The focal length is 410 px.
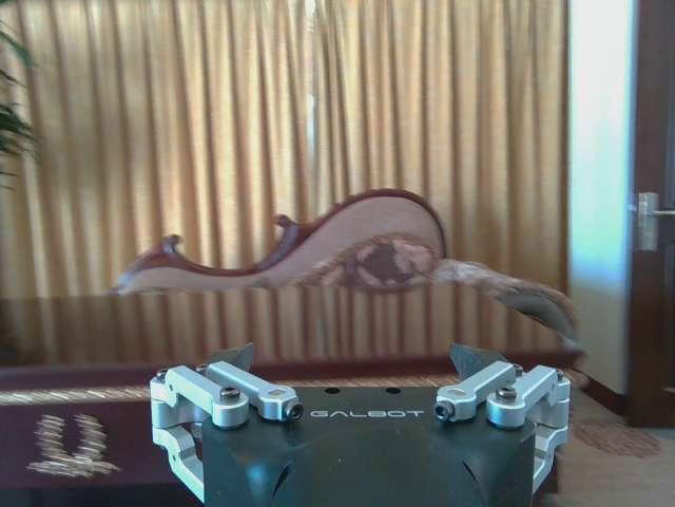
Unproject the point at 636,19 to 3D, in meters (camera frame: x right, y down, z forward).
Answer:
(1.224, -0.954, 1.650)

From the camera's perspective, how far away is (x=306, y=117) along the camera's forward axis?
253.9 centimetres

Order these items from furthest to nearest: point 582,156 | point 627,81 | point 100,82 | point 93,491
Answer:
point 100,82 → point 582,156 → point 627,81 → point 93,491

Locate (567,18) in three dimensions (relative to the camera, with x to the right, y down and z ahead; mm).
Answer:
(1436, -1450, 2491)

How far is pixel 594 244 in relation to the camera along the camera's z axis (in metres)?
2.00

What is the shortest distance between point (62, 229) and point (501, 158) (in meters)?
2.81

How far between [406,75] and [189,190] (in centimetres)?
153.9

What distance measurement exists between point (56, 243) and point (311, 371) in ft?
9.00

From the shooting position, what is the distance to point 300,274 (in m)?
2.02

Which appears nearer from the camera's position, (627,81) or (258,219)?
(627,81)

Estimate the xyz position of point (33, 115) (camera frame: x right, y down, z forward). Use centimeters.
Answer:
(-184.1, -86.6, 251.6)

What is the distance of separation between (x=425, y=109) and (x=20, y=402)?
2.56 m

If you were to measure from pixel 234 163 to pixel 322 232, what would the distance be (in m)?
0.87

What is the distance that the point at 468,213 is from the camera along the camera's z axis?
8.647 ft

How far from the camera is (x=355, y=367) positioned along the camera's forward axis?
0.48 metres

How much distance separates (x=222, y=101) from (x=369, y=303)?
2.20 m

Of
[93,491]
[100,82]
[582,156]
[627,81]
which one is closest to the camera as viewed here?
[93,491]

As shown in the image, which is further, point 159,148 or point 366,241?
point 159,148

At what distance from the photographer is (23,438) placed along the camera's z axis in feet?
1.60

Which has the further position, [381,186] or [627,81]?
[381,186]

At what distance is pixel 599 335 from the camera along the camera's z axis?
1.98 metres

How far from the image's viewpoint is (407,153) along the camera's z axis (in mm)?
2610

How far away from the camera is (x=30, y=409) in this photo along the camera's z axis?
482 mm
